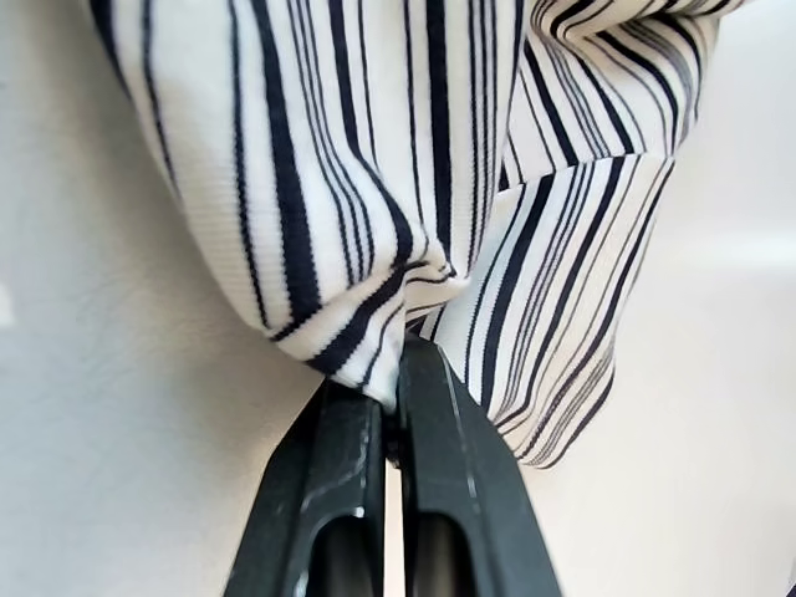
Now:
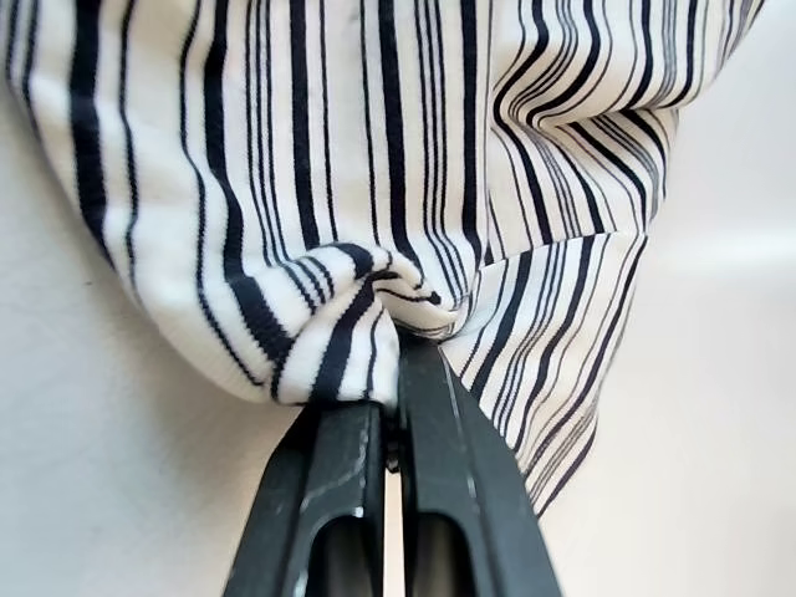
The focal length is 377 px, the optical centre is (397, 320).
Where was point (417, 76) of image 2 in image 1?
out of view
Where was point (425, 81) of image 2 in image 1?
out of view
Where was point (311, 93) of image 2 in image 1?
out of view
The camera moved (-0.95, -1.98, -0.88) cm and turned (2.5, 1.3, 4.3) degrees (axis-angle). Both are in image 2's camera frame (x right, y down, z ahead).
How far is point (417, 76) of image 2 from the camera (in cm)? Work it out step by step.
In image 1: out of view, so can't triangulate
Depth ≈ 8.9 cm
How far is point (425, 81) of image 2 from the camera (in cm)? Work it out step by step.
In image 1: out of view, so can't triangulate
Depth ≈ 9.0 cm
